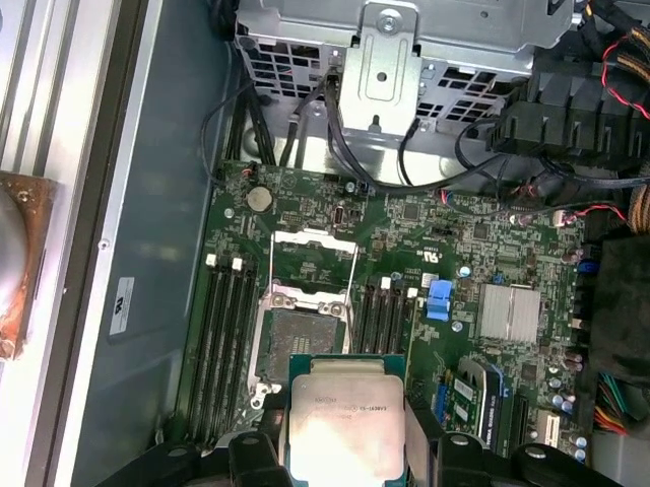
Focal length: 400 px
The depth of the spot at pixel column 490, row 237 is 0.326 metres.
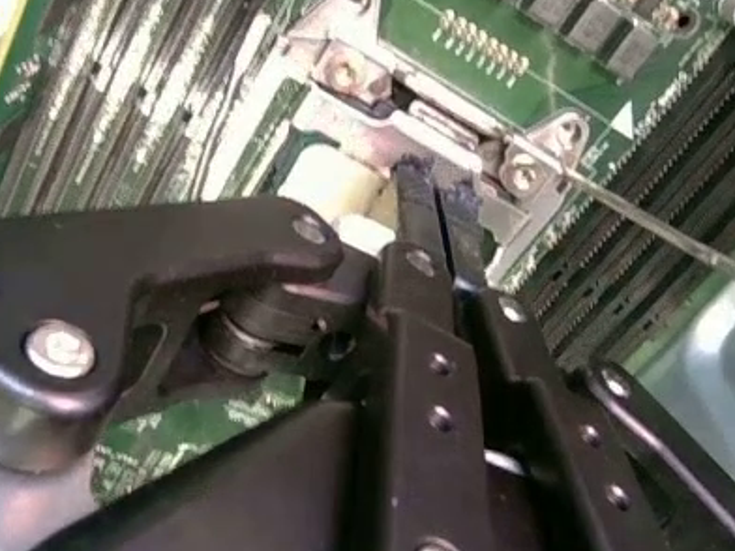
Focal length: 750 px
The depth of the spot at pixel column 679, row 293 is 0.191 metres.
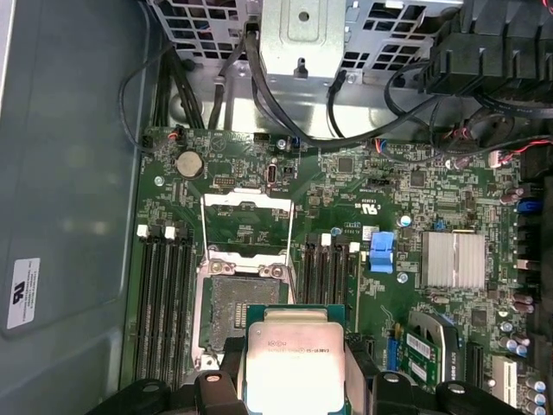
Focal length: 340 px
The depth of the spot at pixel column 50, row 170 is 0.166 metres.
